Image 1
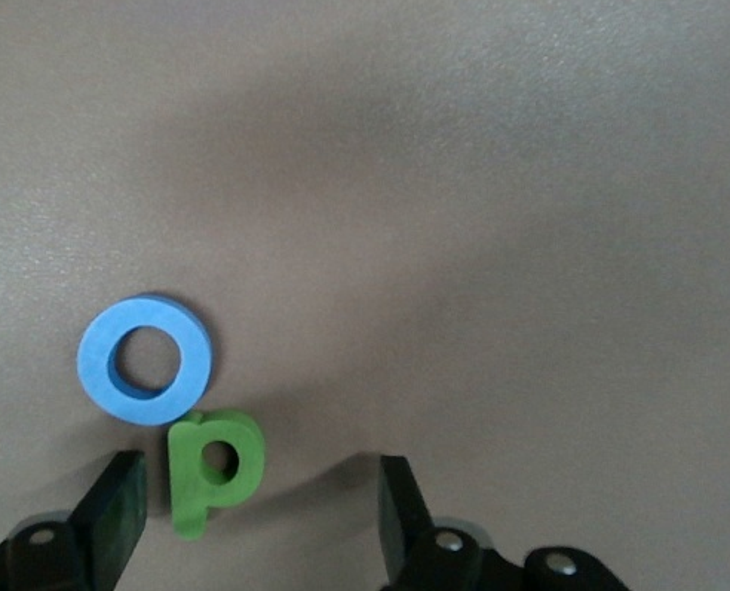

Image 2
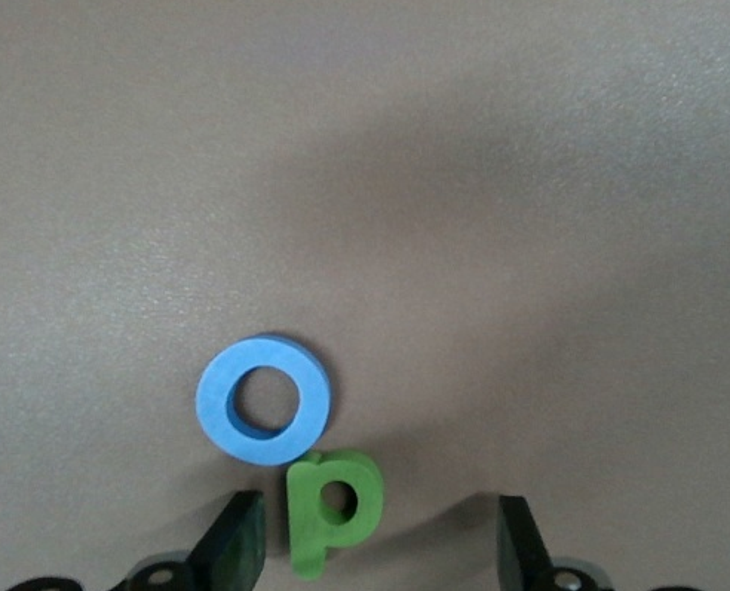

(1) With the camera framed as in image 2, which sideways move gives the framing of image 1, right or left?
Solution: right
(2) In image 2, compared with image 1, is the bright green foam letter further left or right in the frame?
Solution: right
